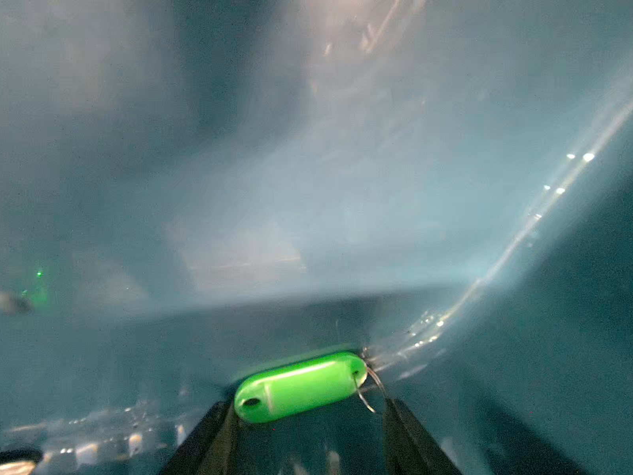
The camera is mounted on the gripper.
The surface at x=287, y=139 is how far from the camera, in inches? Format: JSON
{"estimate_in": 2.1}
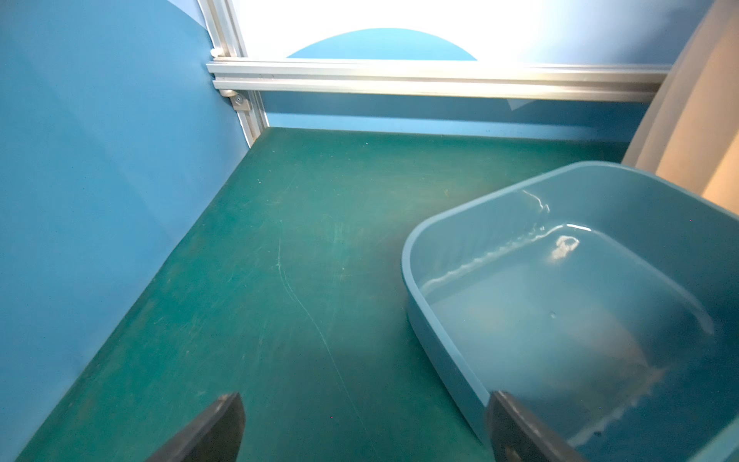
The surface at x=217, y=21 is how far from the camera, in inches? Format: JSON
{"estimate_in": 13.1}
